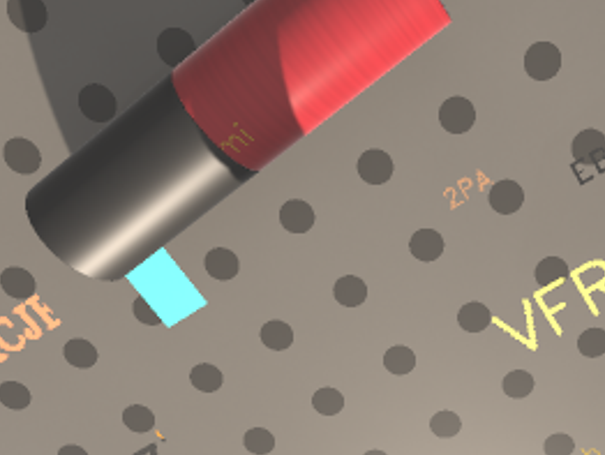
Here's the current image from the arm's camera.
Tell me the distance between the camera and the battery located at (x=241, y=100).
Roughly 9.6 centimeters.

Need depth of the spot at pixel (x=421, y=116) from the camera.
Roughly 11.0 centimeters.

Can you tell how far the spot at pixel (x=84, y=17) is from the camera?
Roughly 11.6 centimeters.

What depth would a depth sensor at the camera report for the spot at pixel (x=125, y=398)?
Roughly 13.3 centimeters.

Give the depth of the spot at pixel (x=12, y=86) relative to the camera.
Roughly 12.1 centimeters.

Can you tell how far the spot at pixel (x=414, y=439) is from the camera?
Roughly 12.5 centimeters.

